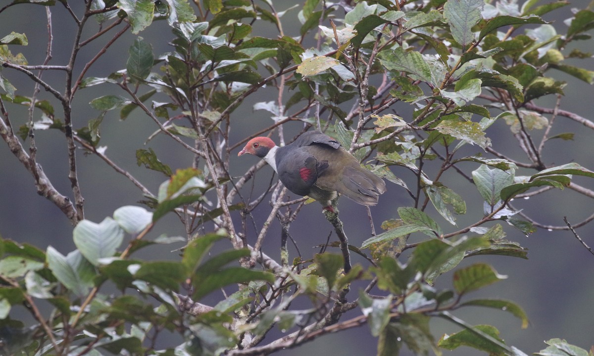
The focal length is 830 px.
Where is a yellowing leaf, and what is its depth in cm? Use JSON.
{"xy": [316, 65], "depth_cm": 120.6}
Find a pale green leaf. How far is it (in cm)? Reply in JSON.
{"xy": [464, 131], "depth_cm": 115.4}
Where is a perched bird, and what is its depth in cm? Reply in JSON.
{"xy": [318, 169], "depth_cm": 142.1}
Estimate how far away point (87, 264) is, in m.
0.900
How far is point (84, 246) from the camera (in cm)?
88.6
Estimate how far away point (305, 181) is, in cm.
141.4
